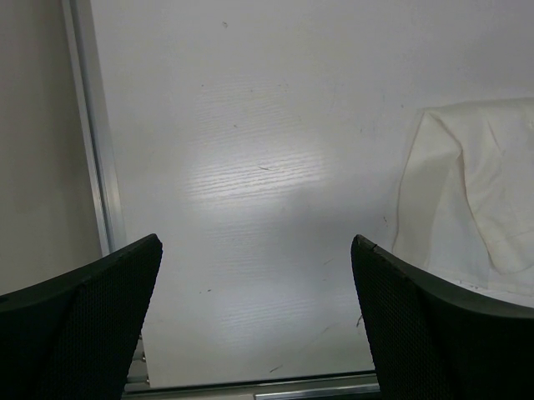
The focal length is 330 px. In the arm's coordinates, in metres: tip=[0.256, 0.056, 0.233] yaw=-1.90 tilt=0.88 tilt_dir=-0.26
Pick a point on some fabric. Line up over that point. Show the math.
Fabric: pixel (465, 204)
Going straight down, the gripper lands at: (281, 217)
Error right in the picture ≈ 0.201 m
Error up in the picture ≈ 0.015 m
Picture right, in the arm's axes = (cos(yaw), sin(yaw)) = (cos(-1.90), sin(-1.90)) = (-0.323, -0.946)
Picture up, in the arm's axes = (-sin(yaw), cos(yaw)) = (0.946, -0.323)
Move = error right * picture right + error up * picture up = 0.201 * (-0.323, -0.946) + 0.015 * (0.946, -0.323) = (-0.051, -0.195) m
New position = tip + move = (0.256, 0.056) + (-0.051, -0.195) = (0.205, -0.139) m
Distance to move = sqrt((-0.051)^2 + (-0.195)^2) = 0.202 m
Lined up already (within 0.02 m)? 0.202 >= 0.02, so no
